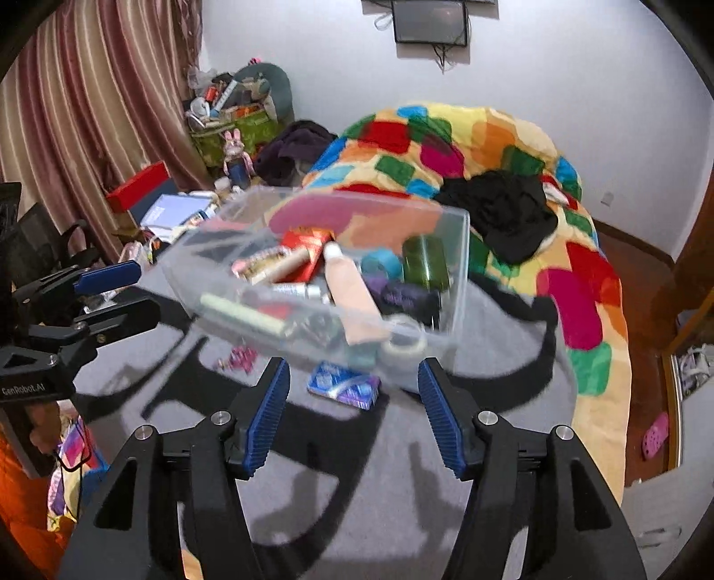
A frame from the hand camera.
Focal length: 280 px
- Pick the nearer of the point at (365, 275) and the point at (514, 118). Answer in a sentence.
- Comparing how far the point at (365, 275) and the point at (514, 118) are from the camera, the nearer is the point at (365, 275).
- Estimate the camera's range to the point at (317, 354). Answer in a sentence.
- The range from the camera to the point at (317, 354) is 21.0 centimeters.
- please estimate depth for the point at (441, 210)
Answer in a sentence.
- The point at (441, 210) appears at a camera distance of 25.2 centimeters.
